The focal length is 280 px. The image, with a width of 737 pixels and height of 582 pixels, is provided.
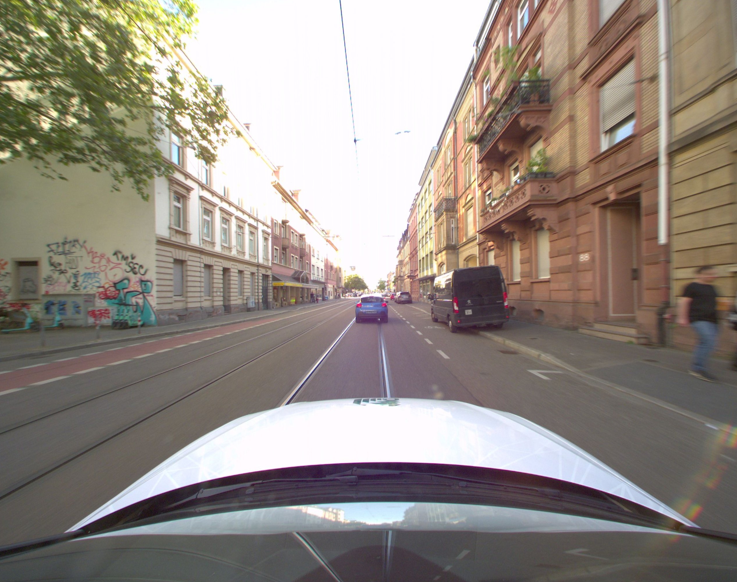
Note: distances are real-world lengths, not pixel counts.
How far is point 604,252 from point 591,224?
98 cm

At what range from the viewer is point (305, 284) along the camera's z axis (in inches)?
1530

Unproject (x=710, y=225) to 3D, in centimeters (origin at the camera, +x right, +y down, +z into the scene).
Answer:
(697, -132, 565)

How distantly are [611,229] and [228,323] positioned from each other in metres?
17.8

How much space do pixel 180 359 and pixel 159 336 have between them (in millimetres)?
6949

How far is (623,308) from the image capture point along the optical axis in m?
8.67

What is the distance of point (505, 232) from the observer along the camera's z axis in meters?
12.6

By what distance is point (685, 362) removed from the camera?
4.63 m

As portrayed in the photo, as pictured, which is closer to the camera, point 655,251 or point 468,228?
point 655,251

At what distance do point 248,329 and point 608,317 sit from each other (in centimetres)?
1377

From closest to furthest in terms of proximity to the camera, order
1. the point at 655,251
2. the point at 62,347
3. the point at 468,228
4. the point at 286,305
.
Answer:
the point at 655,251 → the point at 62,347 → the point at 468,228 → the point at 286,305

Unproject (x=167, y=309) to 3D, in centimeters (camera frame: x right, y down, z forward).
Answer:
(-1057, 95, 1491)

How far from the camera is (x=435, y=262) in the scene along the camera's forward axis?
32.1 m

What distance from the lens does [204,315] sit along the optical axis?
59.5 feet

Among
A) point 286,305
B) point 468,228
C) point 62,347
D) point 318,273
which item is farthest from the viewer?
point 318,273

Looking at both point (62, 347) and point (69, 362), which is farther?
point (62, 347)

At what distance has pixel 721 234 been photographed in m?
5.45

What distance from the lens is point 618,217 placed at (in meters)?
8.66

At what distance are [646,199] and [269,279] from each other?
28.5 metres

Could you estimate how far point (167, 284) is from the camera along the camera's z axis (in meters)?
14.9

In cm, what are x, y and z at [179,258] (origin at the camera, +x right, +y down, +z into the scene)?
(-1060, -179, 1586)

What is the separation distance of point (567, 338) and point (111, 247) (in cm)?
1989
